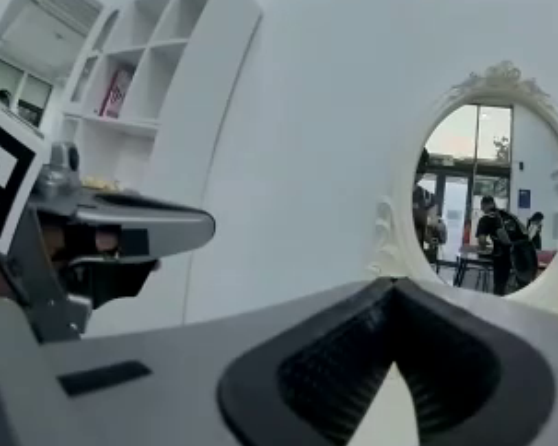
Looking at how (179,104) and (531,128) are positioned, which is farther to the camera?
(179,104)

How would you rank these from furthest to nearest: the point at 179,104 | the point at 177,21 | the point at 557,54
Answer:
the point at 177,21 → the point at 179,104 → the point at 557,54

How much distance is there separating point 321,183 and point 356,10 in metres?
0.680

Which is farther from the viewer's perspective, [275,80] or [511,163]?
[275,80]

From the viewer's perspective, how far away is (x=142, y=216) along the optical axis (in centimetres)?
20.0

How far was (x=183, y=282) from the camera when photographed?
3.728 ft

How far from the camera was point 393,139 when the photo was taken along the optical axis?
0.751 meters

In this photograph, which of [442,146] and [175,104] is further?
[175,104]

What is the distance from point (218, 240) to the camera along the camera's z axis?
42.42 inches

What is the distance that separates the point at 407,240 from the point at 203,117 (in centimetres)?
82.8

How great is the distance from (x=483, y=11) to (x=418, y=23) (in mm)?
244

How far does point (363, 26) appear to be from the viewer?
0.802 m

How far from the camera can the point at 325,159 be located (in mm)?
870

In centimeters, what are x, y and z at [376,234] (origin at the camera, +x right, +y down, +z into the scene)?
(27.3, 4.3, 78.1)

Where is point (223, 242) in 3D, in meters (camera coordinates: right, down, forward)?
(-0.195, 0.070, 1.063)

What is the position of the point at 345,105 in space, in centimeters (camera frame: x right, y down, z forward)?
(19.9, -37.7, 83.5)

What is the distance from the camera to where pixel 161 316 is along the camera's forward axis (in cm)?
107.0

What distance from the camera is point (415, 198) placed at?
70.1 centimetres

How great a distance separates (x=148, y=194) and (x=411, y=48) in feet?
3.228

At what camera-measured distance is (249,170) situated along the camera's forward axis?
1.020 metres

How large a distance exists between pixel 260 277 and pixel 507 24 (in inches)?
47.44

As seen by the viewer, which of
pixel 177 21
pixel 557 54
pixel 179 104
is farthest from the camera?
pixel 177 21

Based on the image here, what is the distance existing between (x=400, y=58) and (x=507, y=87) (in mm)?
374
